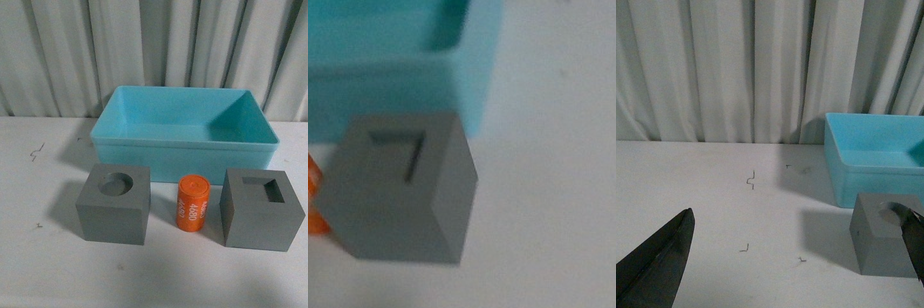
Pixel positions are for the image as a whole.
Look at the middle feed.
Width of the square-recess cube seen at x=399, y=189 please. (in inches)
4.8 in
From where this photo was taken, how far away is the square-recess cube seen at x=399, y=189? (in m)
0.321 m
